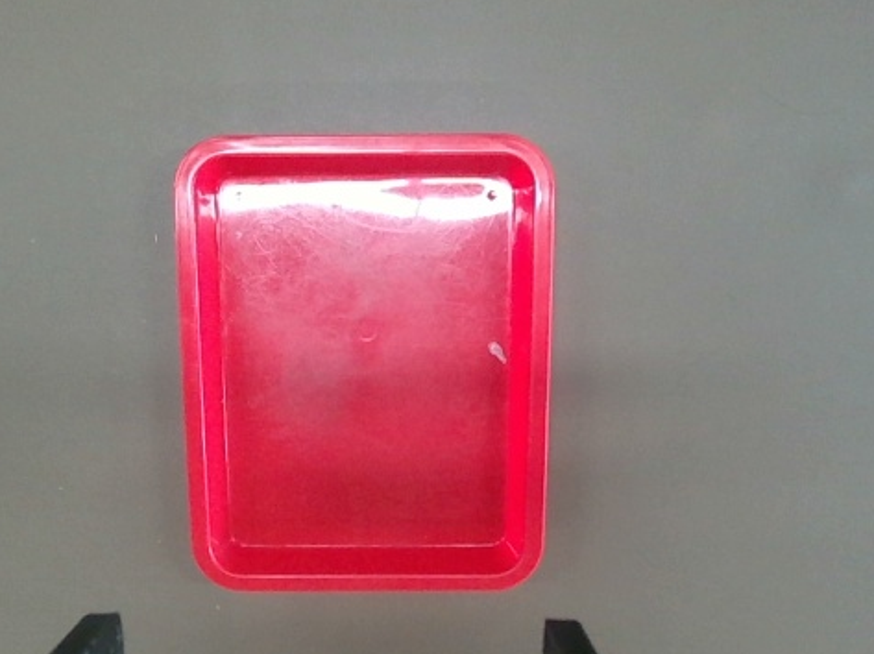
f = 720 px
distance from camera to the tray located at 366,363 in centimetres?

54.5

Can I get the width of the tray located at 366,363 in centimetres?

26.8

